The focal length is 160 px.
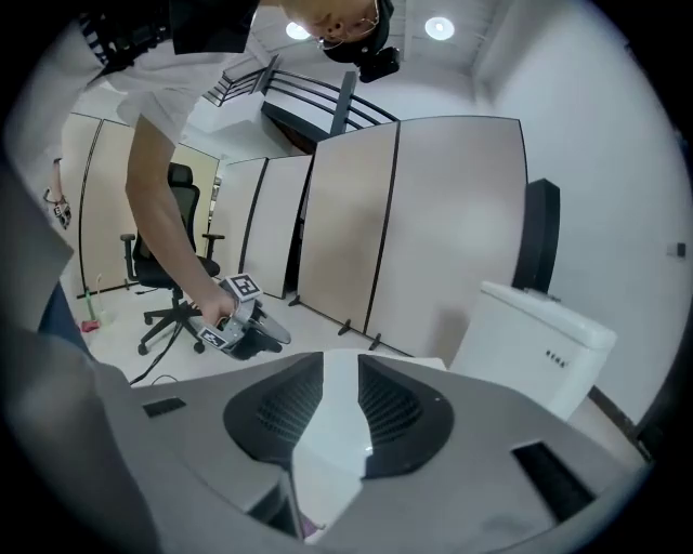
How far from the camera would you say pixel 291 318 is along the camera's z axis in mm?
1561

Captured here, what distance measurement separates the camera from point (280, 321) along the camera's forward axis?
1480 millimetres

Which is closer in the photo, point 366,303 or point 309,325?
point 366,303

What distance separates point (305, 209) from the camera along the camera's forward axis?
156.8 cm

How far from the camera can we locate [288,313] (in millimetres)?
1652

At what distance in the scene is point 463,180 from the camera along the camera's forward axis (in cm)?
78.8

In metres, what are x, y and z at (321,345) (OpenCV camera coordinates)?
(-0.153, 0.541, 1.188)

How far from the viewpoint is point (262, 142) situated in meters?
2.358

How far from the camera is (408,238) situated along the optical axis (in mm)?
1046

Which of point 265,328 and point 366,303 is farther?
point 366,303

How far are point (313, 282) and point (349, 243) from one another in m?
0.547

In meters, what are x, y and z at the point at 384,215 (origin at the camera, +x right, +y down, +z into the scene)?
(0.315, -0.426, 1.123)

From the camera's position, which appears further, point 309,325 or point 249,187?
point 249,187

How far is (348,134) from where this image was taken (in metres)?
1.184

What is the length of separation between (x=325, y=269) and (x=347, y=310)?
409mm

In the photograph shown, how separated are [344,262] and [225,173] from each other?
7.694 ft

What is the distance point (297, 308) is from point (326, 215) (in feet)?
3.380
